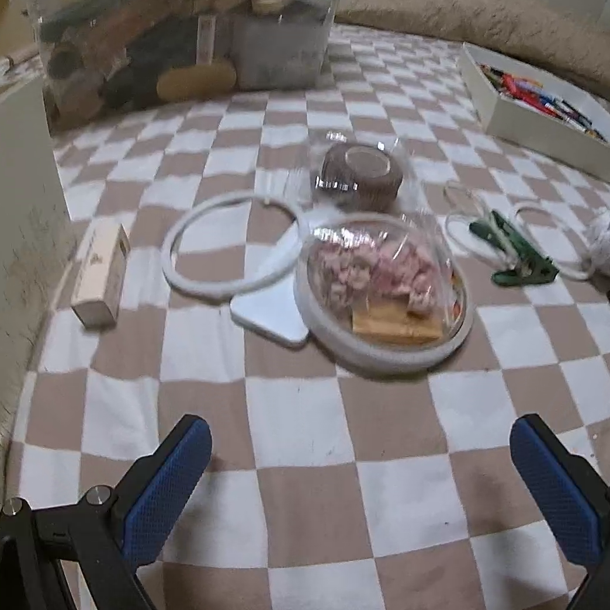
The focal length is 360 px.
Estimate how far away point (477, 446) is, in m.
0.139
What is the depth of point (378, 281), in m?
0.161
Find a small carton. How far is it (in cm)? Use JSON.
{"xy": [96, 295], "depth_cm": 13.0}
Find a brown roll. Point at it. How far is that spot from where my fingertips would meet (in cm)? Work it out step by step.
Where the fingertips would meet: pixel (356, 409), depth ≈ 13.1 cm
Brown roll: pixel (359, 177), depth ≈ 19.8 cm
Forward = object depth − fingertip depth = 19.8 − 13.1 = 6.7 cm
Right of the fingertips ≈ 0.1 cm
Down from the fingertips ≈ -11.5 cm
Straight-line distance = √(forward² + right² + down²) = √(6.7² + 0.1² + (-11.5)²) = 13.3 cm
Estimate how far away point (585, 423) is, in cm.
15.2
